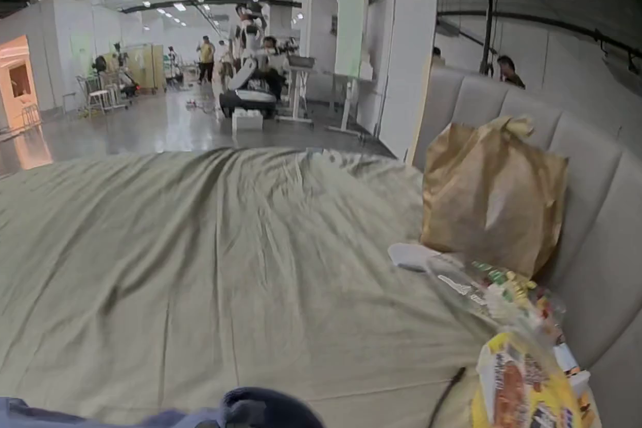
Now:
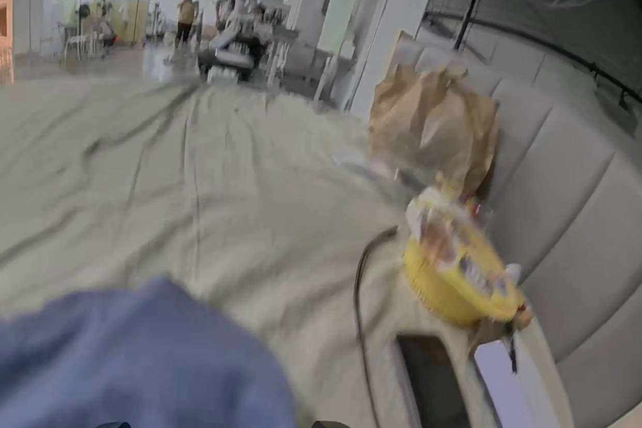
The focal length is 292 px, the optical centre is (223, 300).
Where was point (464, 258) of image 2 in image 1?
[534, 416]
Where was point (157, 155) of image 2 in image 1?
[186, 306]
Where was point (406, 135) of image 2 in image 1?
[470, 217]
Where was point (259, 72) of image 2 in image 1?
[282, 105]
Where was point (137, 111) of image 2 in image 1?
[159, 219]
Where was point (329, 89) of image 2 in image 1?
[354, 113]
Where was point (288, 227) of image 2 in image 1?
[345, 413]
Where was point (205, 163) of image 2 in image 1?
[243, 314]
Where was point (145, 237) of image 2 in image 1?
out of view
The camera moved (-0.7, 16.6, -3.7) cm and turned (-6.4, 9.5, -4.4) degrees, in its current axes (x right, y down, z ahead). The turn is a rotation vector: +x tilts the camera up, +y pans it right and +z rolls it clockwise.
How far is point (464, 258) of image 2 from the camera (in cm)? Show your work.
Same point in image 1: (534, 416)
Lens distortion: too large to triangulate
Depth by eye ≈ 26.4 cm
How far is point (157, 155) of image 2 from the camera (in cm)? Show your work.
Same point in image 1: (186, 306)
Lens distortion: too large to triangulate
Depth by eye ≈ 37.0 cm
